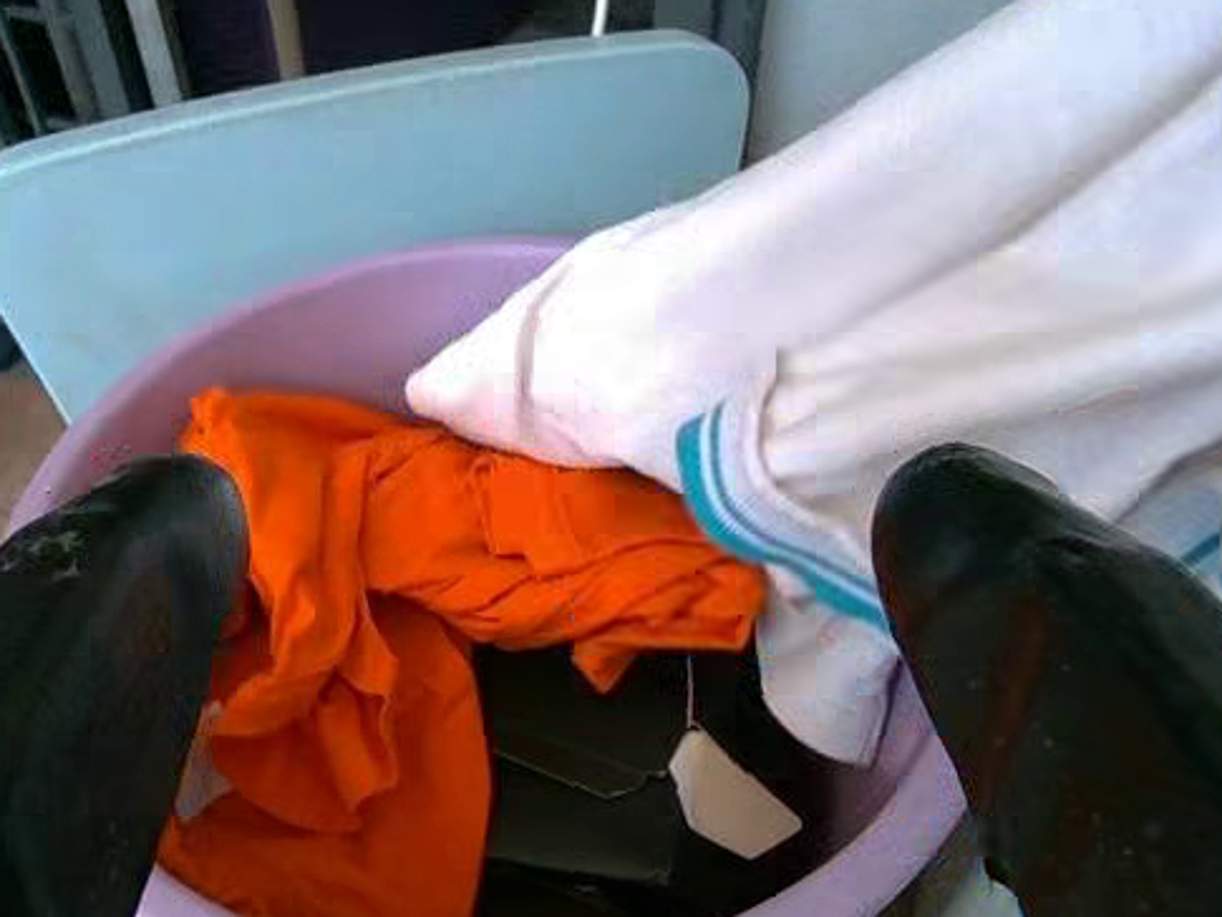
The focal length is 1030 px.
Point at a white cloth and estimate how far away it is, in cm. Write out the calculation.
Pixel: (1029, 253)
Endpoints: (845, 113), (1142, 492)
Span in pixels = √((1142 − 845)² + (492 − 113)²) = 482 px
Real span ≈ 12.4 cm
Distance from the camera = focal length × real span / span in pixels = 1030 × 12.4 / 482 = 26.5 cm
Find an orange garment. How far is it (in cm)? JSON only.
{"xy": [401, 540], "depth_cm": 41.2}
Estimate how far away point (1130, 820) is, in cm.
6.6
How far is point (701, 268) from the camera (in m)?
0.315
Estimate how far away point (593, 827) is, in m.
0.366
